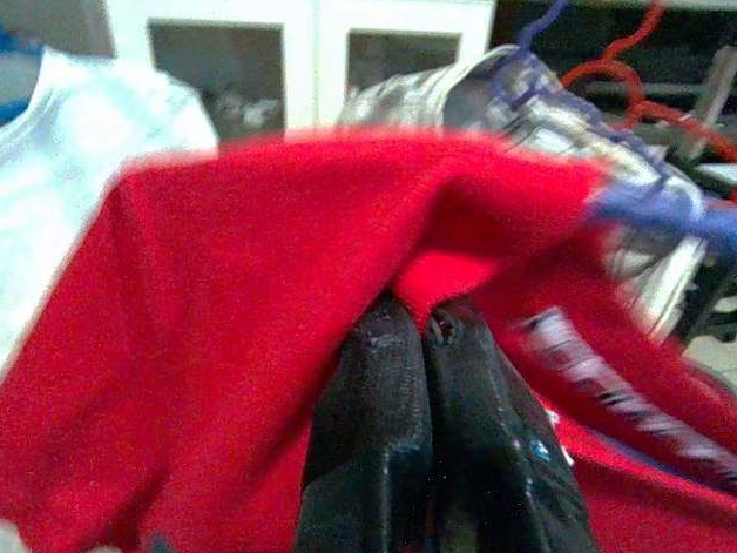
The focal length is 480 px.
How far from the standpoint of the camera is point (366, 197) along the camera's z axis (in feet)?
0.263

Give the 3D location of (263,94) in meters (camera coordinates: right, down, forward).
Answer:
(-0.198, -0.342, 0.897)

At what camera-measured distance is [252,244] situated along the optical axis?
0.302 ft

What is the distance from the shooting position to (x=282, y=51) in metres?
0.845

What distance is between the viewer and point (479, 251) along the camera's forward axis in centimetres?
8.3

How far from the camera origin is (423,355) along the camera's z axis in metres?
0.071

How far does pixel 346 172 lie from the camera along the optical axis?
7.9cm

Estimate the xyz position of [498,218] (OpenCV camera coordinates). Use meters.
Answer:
(0.021, -0.009, 0.078)

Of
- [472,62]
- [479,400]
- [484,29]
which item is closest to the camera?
[479,400]

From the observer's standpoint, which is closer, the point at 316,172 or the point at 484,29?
the point at 316,172

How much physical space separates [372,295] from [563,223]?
1.28 inches

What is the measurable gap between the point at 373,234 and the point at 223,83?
36.17 inches

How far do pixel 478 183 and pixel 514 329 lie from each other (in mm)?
35

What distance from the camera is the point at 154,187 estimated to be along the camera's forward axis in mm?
93

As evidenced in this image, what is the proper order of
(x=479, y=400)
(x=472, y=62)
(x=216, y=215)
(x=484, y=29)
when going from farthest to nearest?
(x=484, y=29) > (x=472, y=62) > (x=216, y=215) > (x=479, y=400)

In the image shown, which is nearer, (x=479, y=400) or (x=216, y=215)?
(x=479, y=400)

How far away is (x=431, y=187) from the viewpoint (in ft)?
0.249

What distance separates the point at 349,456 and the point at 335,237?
37 mm

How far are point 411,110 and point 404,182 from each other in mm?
346

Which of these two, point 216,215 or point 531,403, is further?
point 216,215

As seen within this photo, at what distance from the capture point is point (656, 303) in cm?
36.6

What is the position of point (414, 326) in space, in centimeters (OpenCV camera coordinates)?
(0.7, 0.8, 7.5)
